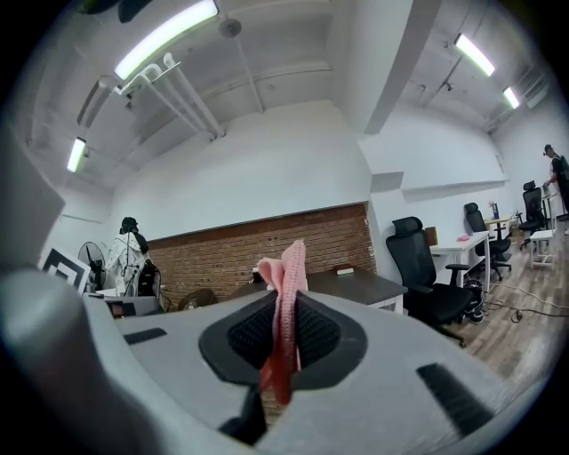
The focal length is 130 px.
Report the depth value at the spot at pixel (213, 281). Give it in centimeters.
149.6
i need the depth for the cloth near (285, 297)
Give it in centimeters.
9.8
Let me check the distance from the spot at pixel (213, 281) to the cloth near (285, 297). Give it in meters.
1.804
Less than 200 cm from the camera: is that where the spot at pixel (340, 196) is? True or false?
True
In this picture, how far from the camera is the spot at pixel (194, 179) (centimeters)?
160.2
